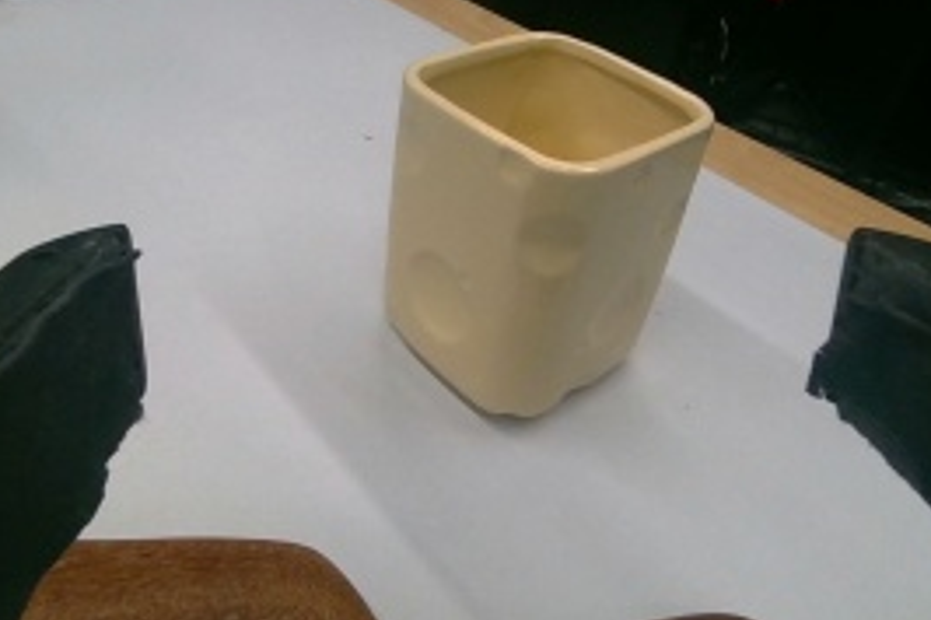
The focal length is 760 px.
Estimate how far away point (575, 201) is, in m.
0.212
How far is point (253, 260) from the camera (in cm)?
33.2
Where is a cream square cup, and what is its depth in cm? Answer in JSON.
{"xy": [484, 302], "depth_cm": 24.1}
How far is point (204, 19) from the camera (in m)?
0.543
